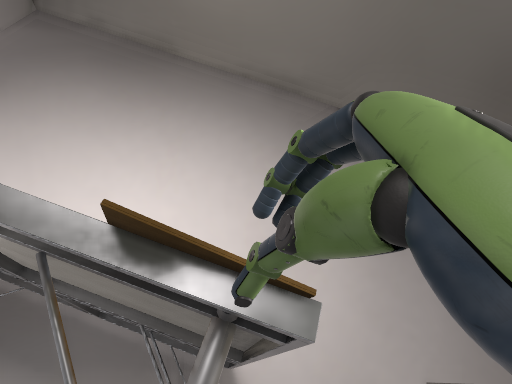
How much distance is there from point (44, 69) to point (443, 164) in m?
2.728

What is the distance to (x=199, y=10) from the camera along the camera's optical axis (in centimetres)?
203.6

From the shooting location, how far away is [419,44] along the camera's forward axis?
1.773 m

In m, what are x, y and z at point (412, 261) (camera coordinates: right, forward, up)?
(0.899, 1.668, -0.399)

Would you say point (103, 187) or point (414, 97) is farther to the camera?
point (103, 187)

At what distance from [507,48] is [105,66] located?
8.651 ft

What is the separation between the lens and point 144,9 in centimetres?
216.1

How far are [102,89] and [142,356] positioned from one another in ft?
5.802

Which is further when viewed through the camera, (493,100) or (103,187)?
(493,100)

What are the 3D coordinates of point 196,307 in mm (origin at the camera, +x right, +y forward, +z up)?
(-55, 267, -106)

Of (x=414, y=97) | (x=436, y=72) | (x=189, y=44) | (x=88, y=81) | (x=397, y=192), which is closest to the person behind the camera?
(x=397, y=192)

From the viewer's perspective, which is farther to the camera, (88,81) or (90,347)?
(88,81)

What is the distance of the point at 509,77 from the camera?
176.1 cm

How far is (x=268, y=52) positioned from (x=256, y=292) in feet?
7.326

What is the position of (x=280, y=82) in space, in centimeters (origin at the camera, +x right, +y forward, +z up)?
(19.3, 228.9, 86.3)

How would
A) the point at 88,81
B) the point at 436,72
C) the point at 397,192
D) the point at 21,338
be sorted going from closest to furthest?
the point at 397,192
the point at 21,338
the point at 436,72
the point at 88,81

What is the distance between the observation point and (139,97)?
208.2 centimetres

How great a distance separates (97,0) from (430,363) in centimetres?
318.4

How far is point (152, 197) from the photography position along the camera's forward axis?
167.1 cm

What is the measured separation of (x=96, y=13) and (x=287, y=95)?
166.0 cm

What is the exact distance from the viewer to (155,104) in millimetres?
2066

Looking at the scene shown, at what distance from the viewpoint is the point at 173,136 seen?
193.1 cm

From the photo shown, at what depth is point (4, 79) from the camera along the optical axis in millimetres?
2007
